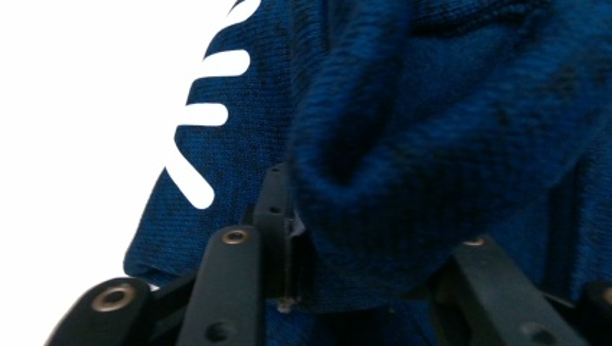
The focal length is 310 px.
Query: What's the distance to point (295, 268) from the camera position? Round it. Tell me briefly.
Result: The distance between the lens and point (295, 268) is 3 in.
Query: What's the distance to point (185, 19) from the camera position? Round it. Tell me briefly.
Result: The distance between the lens and point (185, 19) is 8 in.
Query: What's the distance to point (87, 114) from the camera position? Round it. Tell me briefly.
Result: The distance between the lens and point (87, 114) is 7 in.
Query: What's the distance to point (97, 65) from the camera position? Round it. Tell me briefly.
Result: The distance between the lens and point (97, 65) is 8 in.
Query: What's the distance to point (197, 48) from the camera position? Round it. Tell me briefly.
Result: The distance between the lens and point (197, 48) is 8 in.
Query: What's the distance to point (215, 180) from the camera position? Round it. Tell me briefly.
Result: The distance between the lens and point (215, 180) is 6 in.
